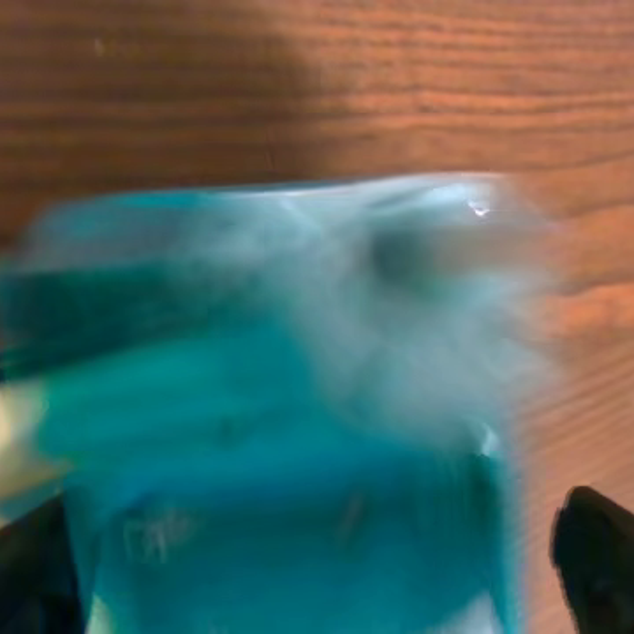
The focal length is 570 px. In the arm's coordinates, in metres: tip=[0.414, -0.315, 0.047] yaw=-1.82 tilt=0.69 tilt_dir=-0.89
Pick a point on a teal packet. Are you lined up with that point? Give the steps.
Teal packet: at (284, 423)
Spot straight below the gripper: (223, 464)
Offset right in the picture ~ 0.016 m
Offset up in the picture ~ 0.010 m
Picture right, in the arm's axes = (cos(yaw), sin(yaw)) = (cos(-1.82), sin(-1.82)) = (-0.247, -0.969)
Picture up, in the arm's axes = (-sin(yaw), cos(yaw)) = (0.969, -0.247)
Move = offset right * picture right + offset up * picture up = 0.016 * (-0.247, -0.969) + 0.010 * (0.969, -0.247) = (0.006, -0.018) m
Target = tip + move = (0.414, -0.315) + (0.006, -0.018) = (0.420, -0.333) m
Distance to move = sqrt(0.006**2 + (-0.018)**2) = 0.019 m
Lined up (within 0.02 m)? 0.019 < 0.02, so yes
